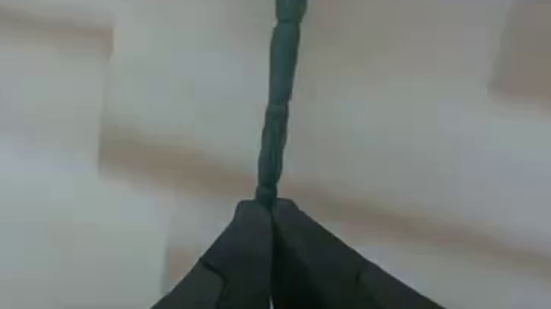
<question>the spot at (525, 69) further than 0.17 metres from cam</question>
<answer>Nope</answer>
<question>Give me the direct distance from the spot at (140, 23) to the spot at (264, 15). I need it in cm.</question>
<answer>Around 3.4 centimetres</answer>
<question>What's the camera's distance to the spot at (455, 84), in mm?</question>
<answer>Around 124 millimetres</answer>
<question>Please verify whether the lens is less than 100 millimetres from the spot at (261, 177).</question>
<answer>Nope</answer>
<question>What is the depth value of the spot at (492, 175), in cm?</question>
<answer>Around 12.8 centimetres</answer>
